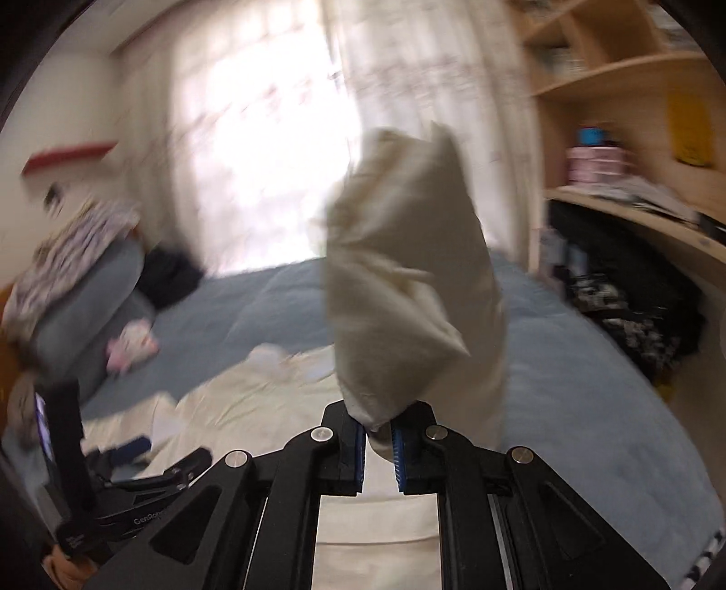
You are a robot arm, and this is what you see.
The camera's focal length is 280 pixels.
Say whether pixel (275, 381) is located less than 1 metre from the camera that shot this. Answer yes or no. yes
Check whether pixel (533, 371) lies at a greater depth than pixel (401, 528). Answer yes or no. yes
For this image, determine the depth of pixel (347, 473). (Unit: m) 0.070
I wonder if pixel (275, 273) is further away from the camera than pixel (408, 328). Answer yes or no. yes
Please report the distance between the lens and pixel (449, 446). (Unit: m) 0.073
